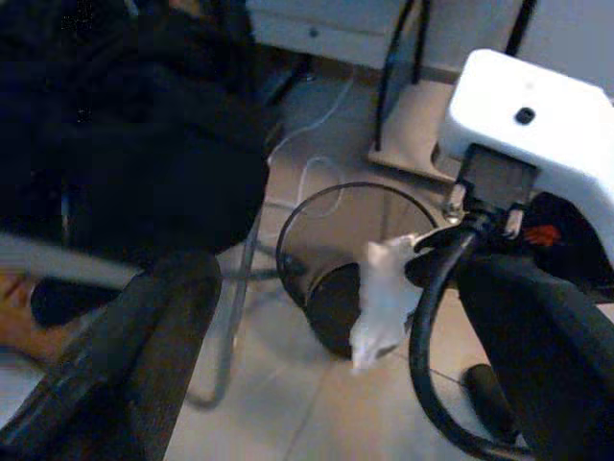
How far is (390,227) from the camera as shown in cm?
64.5

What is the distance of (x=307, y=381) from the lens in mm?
736

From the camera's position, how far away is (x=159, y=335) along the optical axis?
6.7 centimetres

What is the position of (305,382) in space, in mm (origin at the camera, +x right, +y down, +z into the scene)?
(-7, 291, 735)

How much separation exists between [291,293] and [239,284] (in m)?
0.163

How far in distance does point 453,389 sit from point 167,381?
74.2cm

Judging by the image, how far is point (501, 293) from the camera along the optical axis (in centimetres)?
8.3

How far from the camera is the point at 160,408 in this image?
0.229ft

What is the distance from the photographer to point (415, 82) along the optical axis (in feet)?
2.953

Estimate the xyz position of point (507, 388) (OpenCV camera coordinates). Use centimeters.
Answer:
(4.2, 3.3, 8.0)

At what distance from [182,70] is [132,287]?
13.52 inches

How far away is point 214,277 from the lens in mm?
96

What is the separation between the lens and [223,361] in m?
0.742

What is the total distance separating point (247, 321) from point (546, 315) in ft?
2.446

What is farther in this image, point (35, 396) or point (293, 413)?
point (293, 413)

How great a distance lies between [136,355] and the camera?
6.0 centimetres

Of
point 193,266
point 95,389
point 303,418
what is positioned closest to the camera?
point 95,389

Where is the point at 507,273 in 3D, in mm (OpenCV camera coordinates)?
(42, 9, 82)

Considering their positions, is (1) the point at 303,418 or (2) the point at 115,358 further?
(1) the point at 303,418

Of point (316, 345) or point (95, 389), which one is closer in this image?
point (95, 389)

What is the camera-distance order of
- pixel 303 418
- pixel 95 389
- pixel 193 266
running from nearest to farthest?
pixel 95 389 < pixel 193 266 < pixel 303 418

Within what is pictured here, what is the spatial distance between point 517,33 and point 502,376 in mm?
855

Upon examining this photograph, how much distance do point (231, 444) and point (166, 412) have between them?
720mm
